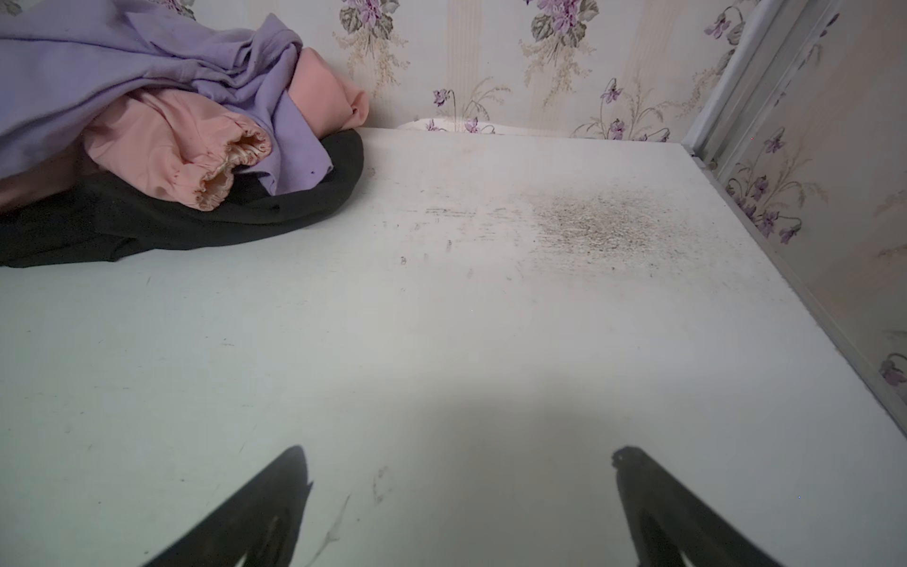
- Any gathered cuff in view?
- Yes
